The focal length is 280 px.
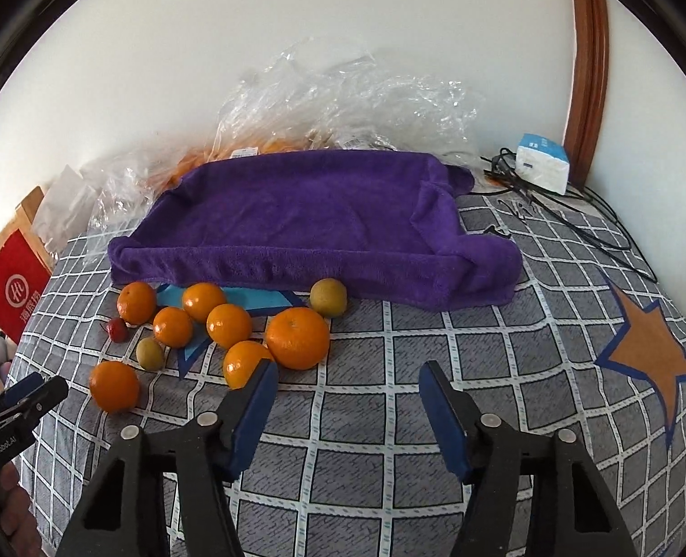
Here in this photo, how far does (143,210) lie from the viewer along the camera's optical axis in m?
0.325

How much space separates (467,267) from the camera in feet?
0.580

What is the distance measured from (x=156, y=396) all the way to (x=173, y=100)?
541 mm

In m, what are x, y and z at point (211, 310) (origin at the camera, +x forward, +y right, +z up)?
(0.188, -0.097, -0.022)

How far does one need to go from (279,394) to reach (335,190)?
0.236 metres

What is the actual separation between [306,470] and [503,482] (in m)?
0.111

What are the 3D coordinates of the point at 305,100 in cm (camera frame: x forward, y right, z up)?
(38.4, -6.1, 29.2)

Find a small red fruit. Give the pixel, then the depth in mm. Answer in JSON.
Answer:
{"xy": [117, 329], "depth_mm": 183}

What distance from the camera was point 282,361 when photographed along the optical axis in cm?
15.9

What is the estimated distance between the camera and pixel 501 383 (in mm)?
148

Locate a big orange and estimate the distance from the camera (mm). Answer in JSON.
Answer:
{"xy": [298, 331], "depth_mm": 161}

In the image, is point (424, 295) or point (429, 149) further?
point (429, 149)

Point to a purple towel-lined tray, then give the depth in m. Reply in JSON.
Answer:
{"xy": [306, 221], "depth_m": 0.275}

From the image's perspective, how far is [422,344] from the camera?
0.566ft

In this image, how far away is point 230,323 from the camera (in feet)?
0.568

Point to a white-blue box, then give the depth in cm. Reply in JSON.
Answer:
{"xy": [543, 162], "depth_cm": 30.7}

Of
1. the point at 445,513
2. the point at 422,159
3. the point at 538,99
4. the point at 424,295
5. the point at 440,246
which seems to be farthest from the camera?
the point at 538,99

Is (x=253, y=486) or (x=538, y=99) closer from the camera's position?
(x=253, y=486)

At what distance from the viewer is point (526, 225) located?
26.0 cm

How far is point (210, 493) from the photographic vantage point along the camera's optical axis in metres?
0.043

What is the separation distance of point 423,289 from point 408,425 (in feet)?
0.302
